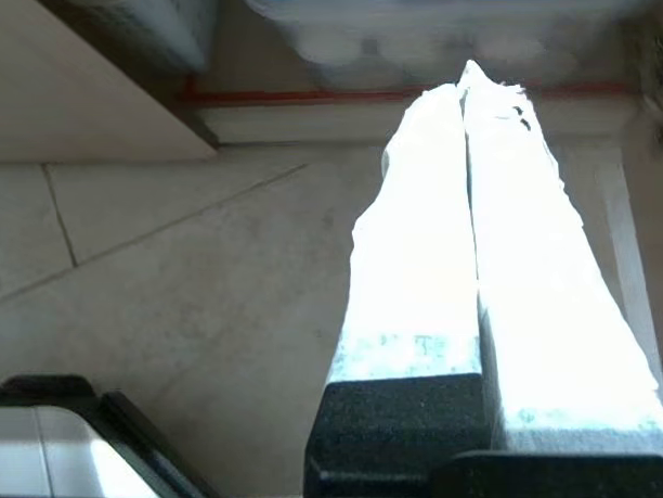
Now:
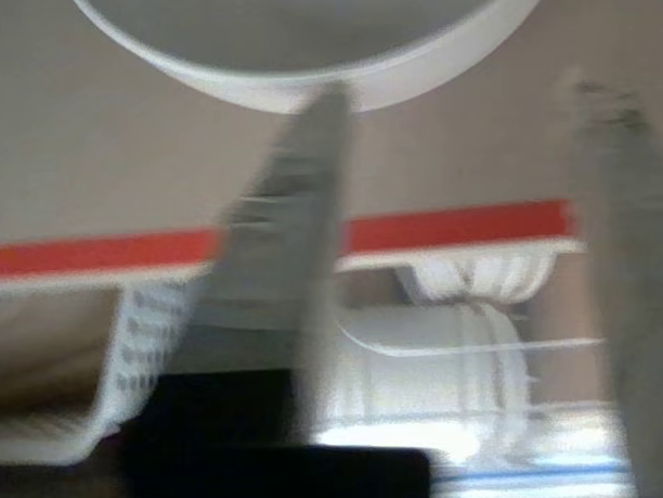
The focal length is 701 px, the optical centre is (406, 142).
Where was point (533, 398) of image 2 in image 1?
out of view
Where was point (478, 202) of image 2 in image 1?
out of view
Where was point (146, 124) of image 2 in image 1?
out of view
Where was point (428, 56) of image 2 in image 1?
out of view
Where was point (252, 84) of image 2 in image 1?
out of view
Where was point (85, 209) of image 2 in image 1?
out of view
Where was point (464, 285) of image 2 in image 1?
out of view
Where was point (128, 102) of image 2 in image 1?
out of view
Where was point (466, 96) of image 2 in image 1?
out of view
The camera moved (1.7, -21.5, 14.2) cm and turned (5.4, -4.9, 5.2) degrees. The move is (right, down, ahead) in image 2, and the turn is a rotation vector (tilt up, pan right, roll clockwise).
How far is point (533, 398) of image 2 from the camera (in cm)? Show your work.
In image 1: out of view, so can't triangulate
Depth by eye ≈ 35.1 cm
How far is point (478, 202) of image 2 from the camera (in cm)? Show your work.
In image 1: out of view, so can't triangulate
Depth by eye ≈ 17.6 cm
